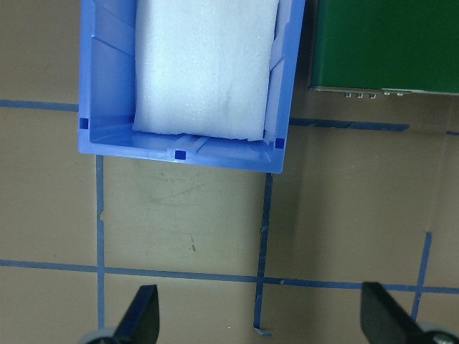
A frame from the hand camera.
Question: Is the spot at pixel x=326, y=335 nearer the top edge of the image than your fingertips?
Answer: No

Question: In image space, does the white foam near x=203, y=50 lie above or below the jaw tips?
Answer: Above

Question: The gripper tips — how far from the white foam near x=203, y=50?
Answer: Approximately 0.321 m

